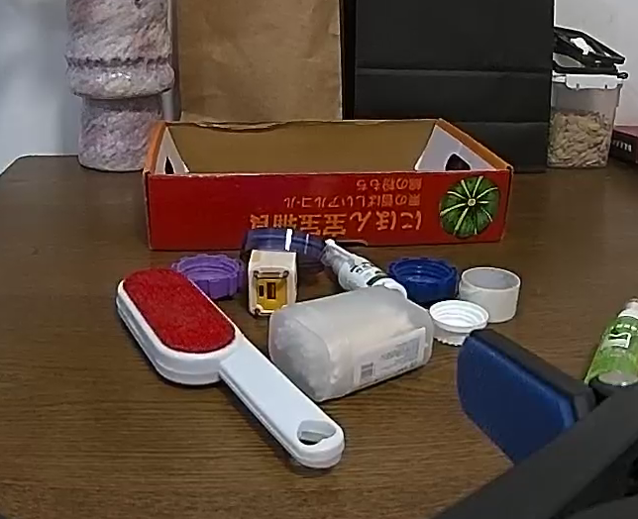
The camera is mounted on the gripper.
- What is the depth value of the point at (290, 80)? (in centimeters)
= 87.1
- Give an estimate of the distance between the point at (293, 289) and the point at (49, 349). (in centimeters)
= 17.3
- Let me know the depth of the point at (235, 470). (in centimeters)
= 36.4
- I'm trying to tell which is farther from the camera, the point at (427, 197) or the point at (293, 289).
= point at (427, 197)
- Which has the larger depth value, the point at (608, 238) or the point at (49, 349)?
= point at (608, 238)
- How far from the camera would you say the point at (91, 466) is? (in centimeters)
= 35.6
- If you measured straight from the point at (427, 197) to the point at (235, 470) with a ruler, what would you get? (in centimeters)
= 34.9
